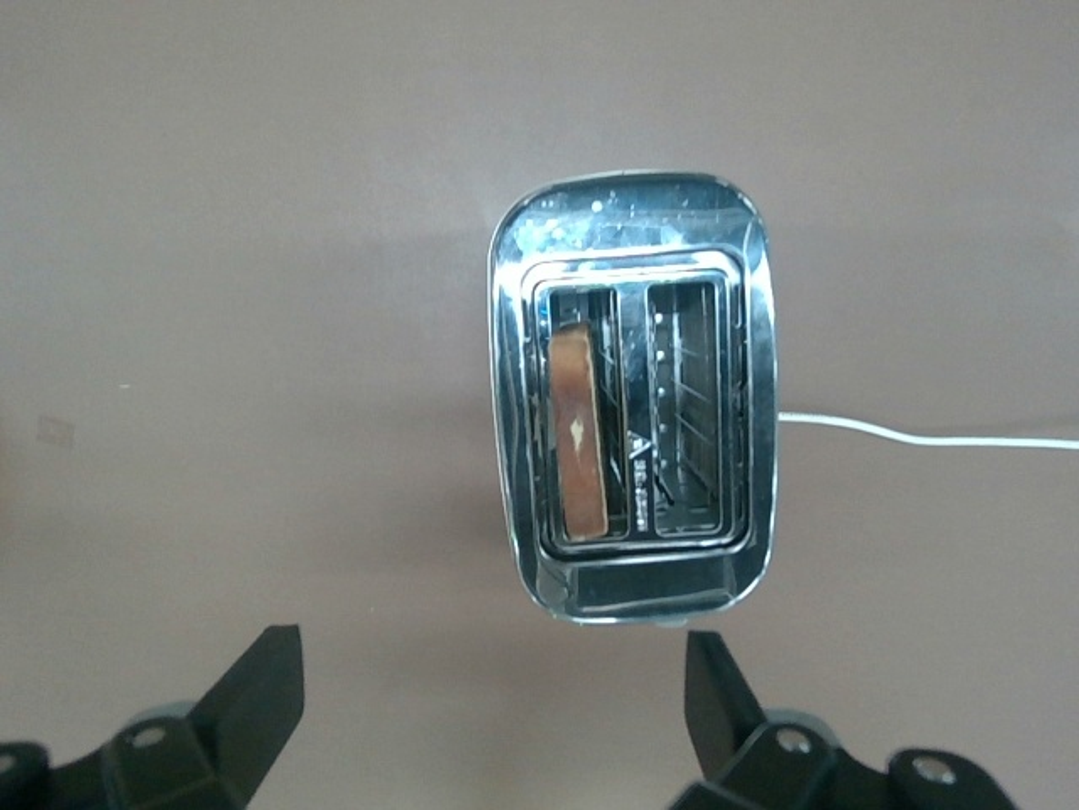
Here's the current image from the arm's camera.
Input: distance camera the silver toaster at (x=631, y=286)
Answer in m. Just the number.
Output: 0.344
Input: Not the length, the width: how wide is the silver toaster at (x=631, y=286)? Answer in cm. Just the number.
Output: 15.3
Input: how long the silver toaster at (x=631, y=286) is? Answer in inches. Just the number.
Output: 9.7
